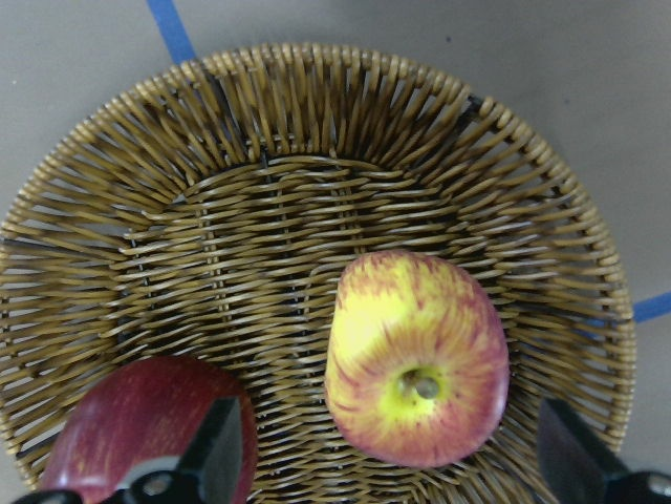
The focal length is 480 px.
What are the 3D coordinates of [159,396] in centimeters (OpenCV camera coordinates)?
(-6.3, 5.1, 16.9)

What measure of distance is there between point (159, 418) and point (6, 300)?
3.09 inches

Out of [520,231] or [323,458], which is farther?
[323,458]

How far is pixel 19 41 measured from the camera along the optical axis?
0.191m

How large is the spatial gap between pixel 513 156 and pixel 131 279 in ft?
0.527

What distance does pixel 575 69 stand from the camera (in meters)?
0.193

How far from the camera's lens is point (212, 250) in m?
0.206

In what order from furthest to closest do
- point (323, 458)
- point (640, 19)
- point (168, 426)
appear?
point (323, 458), point (640, 19), point (168, 426)

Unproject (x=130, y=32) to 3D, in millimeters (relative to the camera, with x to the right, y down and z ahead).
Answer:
(-83, -86, 190)

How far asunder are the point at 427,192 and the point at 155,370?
0.125 m

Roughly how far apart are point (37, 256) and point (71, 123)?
5.7 cm

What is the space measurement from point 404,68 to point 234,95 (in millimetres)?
58

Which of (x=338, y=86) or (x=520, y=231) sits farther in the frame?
(x=520, y=231)

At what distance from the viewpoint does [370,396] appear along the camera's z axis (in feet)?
0.500

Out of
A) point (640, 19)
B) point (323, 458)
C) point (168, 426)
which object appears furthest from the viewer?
point (323, 458)

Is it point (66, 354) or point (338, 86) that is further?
point (66, 354)

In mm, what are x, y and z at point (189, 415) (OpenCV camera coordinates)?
(-52, 57, 168)

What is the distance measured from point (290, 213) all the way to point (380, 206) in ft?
0.123

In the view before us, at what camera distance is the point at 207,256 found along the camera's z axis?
0.206 m

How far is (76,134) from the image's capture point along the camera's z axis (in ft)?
0.521

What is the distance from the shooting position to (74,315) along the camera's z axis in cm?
20.2

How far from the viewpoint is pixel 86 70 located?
19.4 cm

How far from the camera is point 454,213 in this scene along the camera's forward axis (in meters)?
0.201
